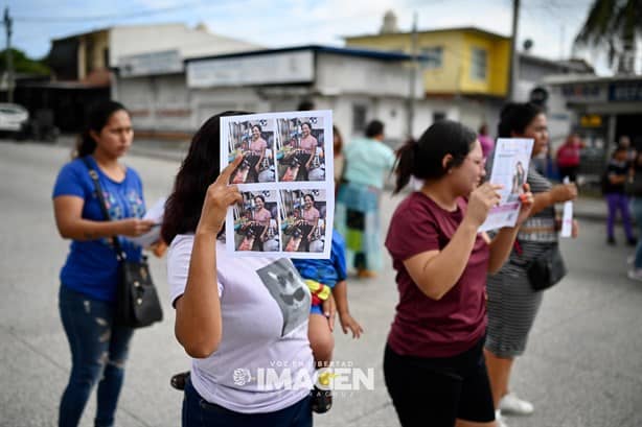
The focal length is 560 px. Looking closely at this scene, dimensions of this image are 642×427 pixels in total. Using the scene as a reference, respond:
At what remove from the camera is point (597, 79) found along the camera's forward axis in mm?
16812

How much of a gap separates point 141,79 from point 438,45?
16.4m

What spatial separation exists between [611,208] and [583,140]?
917cm

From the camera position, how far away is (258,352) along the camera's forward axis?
1656 mm

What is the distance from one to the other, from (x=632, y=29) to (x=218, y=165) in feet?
60.9

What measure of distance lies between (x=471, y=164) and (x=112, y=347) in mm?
1963

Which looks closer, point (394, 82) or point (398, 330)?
point (398, 330)

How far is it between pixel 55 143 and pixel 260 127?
3006 centimetres

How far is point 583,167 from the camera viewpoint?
1667 centimetres

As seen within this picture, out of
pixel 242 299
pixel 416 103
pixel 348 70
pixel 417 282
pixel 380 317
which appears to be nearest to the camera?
pixel 242 299

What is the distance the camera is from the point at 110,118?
2.88m

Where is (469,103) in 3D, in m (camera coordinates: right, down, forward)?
(7.98, -5.88, 29.98)

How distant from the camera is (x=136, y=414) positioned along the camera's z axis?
327 centimetres

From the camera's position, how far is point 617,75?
16641 mm

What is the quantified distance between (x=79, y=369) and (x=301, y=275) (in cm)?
138

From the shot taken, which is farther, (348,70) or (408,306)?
(348,70)

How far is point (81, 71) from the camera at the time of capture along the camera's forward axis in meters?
37.8

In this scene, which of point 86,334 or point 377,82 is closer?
point 86,334

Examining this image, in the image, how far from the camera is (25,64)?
53.8m

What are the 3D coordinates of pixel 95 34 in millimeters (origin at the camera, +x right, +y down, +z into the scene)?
(-14420, -11442, 35812)

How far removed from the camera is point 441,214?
2.21m

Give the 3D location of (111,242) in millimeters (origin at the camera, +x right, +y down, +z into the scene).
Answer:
(-1032, 144, 2756)

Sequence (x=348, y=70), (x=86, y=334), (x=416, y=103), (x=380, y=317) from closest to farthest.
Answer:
(x=86, y=334) < (x=380, y=317) < (x=348, y=70) < (x=416, y=103)
